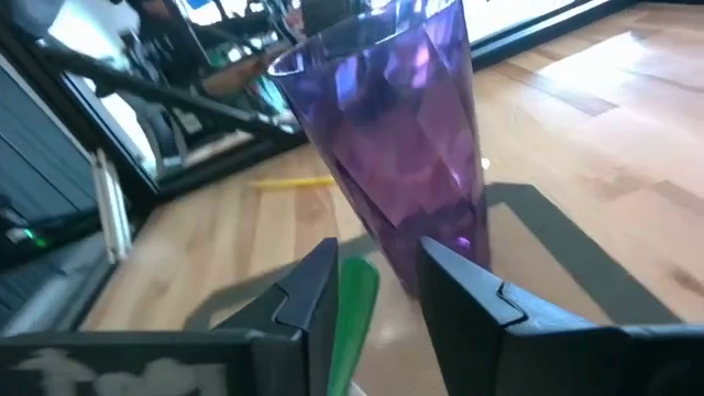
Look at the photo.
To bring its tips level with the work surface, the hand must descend 108 millimetres.
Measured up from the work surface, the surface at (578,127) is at 0 millimetres.
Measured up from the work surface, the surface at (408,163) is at 105 millimetres.
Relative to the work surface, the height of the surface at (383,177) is 102 millimetres.
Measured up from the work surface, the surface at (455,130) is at 108 millimetres.
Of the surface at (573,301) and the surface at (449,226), the surface at (449,226) is higher.
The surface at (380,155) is 114 millimetres above the work surface.
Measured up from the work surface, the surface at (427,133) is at 115 millimetres.
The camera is 183 millimetres above the work surface.
